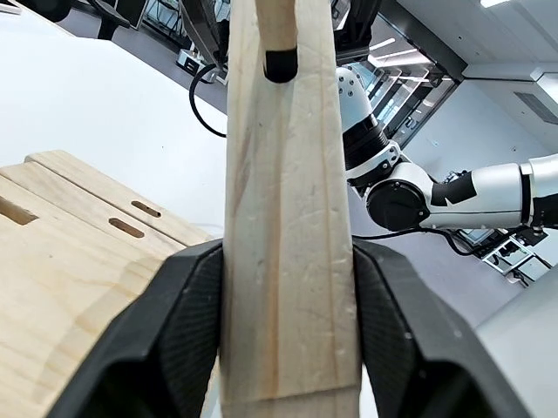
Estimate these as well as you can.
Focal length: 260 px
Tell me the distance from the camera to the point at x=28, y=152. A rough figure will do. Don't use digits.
twenty-seven centimetres

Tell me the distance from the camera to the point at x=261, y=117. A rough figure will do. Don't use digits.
nine centimetres

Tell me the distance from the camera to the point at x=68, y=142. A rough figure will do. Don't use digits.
thirty-one centimetres

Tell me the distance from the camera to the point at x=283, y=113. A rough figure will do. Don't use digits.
nine centimetres

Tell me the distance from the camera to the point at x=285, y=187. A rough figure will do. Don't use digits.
nine centimetres

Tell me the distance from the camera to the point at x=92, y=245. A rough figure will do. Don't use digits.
twenty-one centimetres

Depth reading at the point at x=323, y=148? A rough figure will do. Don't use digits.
nine centimetres

